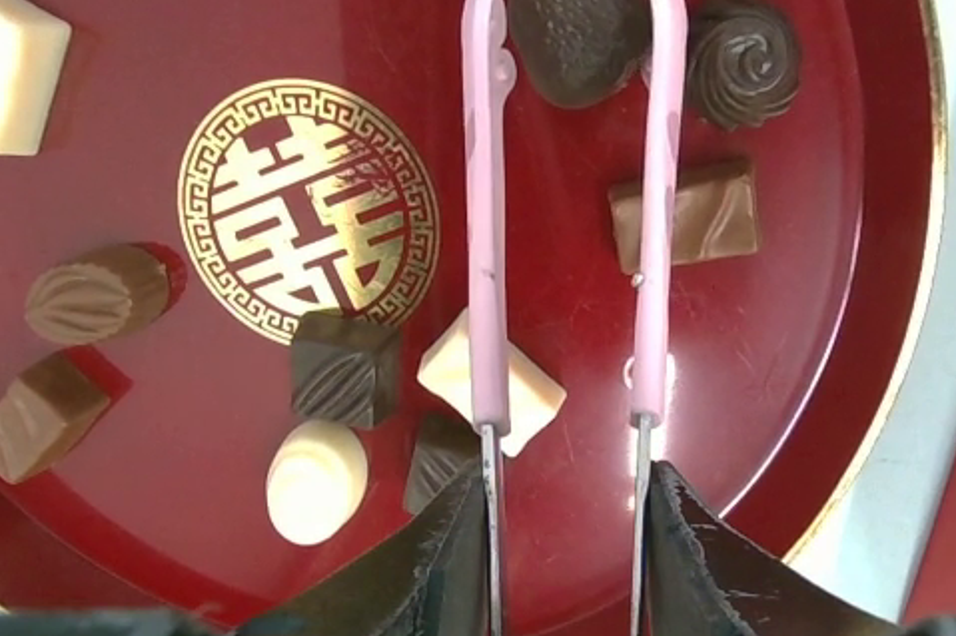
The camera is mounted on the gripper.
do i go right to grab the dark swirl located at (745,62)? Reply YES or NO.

YES

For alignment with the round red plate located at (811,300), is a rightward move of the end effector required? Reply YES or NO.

YES

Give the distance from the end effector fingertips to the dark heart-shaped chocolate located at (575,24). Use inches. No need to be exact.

Looks like 4 in.

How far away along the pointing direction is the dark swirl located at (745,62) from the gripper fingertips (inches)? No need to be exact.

3 in forward.

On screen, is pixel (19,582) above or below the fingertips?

Pixel (19,582) appears below the fingertips in the photo.

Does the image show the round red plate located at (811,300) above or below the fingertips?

In the image, the round red plate located at (811,300) is above the fingertips.

